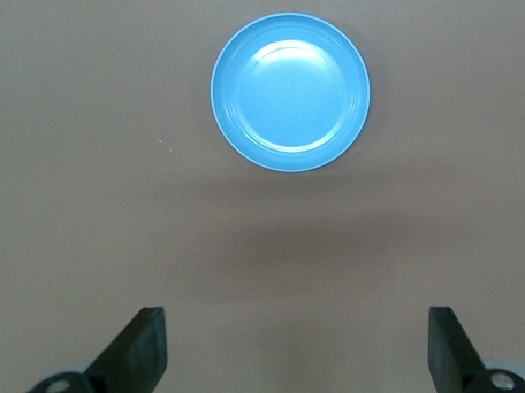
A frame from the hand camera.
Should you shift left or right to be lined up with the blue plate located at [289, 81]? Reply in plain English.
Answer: The side of the gripper that the blue plate located at [289, 81] is on is the left.
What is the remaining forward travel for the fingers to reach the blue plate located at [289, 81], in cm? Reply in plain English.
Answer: In the pointing direction, the distance still to close between the jaws and the blue plate located at [289, 81] is 41.6 centimetres.
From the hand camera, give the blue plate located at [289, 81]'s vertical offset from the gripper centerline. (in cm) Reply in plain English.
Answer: In the wrist camera image, the vertical offset of the blue plate located at [289, 81] from the gripper's pointing line is 11.3 centimetres up.
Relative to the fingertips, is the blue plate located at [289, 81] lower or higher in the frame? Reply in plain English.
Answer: The blue plate located at [289, 81] is higher in the frame.
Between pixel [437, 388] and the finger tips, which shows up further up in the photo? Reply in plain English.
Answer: In the photo, the finger tips appear further up.
